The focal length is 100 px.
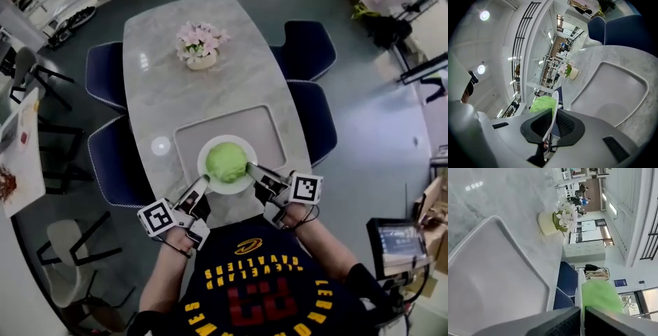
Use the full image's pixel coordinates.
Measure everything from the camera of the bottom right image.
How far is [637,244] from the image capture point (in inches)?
107.56

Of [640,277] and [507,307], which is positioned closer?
[507,307]

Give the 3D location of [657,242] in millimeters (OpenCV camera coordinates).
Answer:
(3802, -430, 2556)

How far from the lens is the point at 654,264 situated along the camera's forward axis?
9.301ft

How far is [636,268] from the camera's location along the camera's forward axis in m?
3.09

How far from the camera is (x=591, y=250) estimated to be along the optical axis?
404.6 centimetres

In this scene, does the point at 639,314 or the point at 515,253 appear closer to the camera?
the point at 515,253

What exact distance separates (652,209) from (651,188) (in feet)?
1.96

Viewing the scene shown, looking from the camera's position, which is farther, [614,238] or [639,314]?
[614,238]

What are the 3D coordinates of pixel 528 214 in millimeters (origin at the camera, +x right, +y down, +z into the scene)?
(-111, -168, 459)

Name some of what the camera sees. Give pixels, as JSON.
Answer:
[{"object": "vegetable", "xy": [599, 295]}]

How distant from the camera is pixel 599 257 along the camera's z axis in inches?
152.28

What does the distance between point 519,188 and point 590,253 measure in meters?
3.92

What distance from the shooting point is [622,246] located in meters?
3.83

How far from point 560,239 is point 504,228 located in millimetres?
616

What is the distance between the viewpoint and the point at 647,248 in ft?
9.29

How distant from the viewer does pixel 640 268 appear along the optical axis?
299.9cm

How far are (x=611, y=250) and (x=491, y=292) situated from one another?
15.522ft
